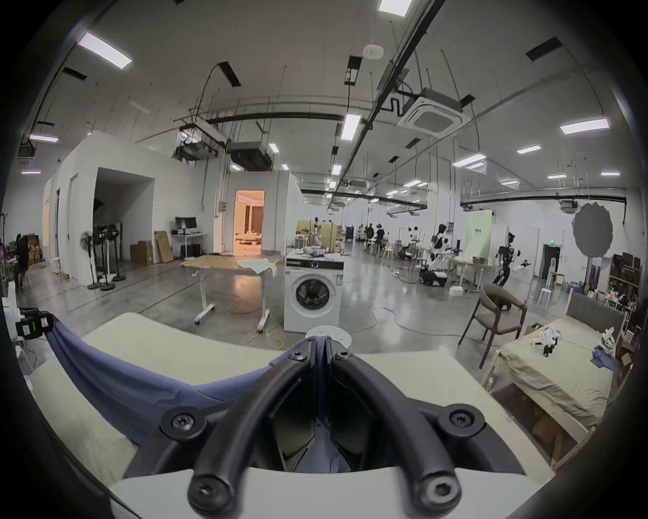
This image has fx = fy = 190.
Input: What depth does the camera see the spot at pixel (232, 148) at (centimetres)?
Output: 463.9 cm
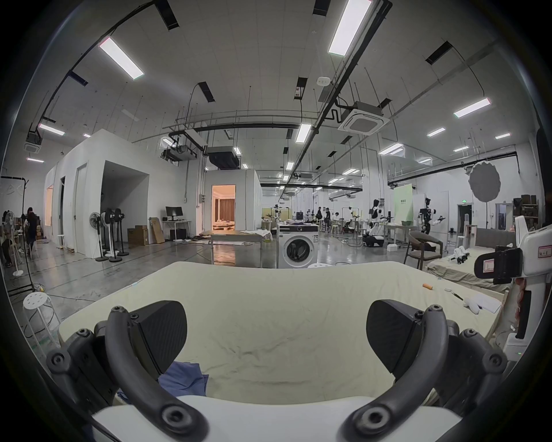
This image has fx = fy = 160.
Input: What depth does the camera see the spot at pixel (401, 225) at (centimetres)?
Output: 430.9 cm
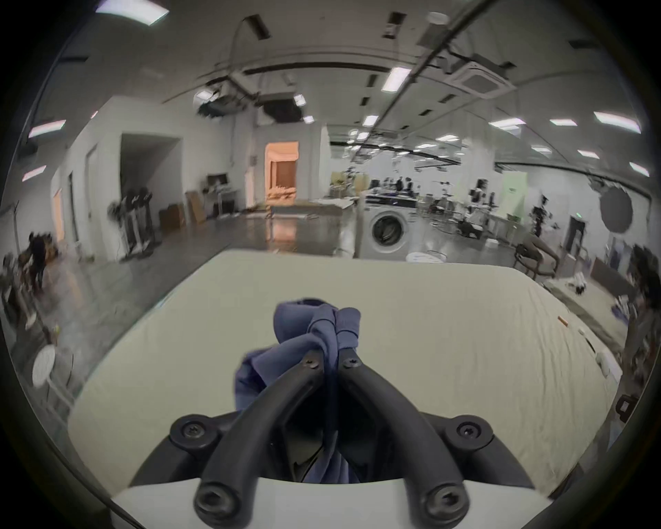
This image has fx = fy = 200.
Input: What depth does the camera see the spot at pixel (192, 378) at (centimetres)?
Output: 32.2 cm
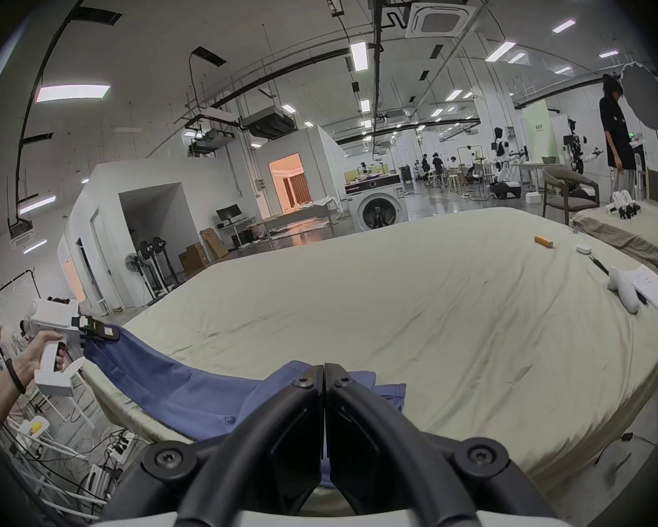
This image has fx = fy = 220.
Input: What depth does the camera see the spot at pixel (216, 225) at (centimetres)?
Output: 588.4 cm
